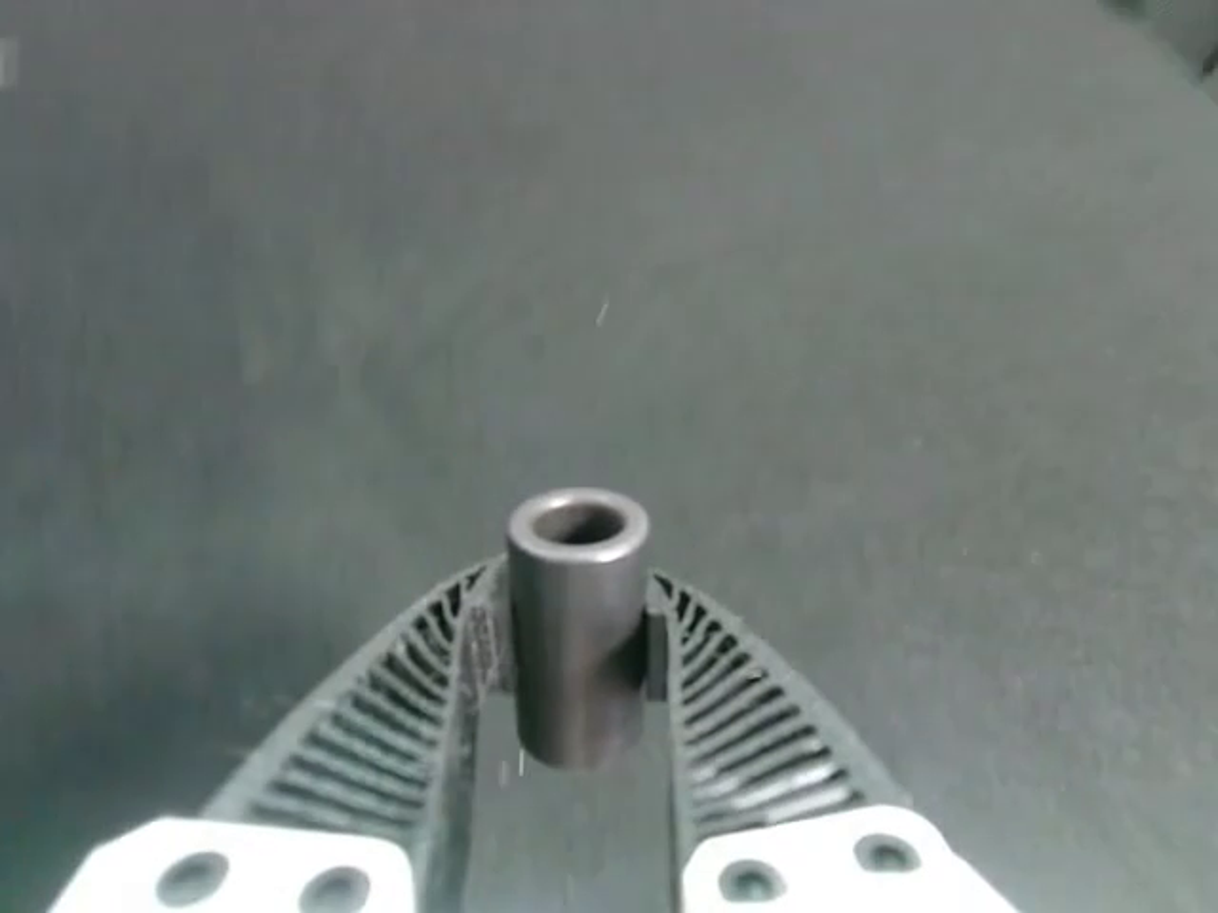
**Question:** What's the grasp width for the sleeve at [575, 657]? Answer in m.
**Answer:** 0.018 metres.

**Question:** How far is the sleeve at [575, 657] from where the picture was taken? Answer in m.
**Answer:** 0.120 metres.

**Question:** Actual length of the sleeve at [575, 657], please. Answer in m.
**Answer:** 0.042 metres.

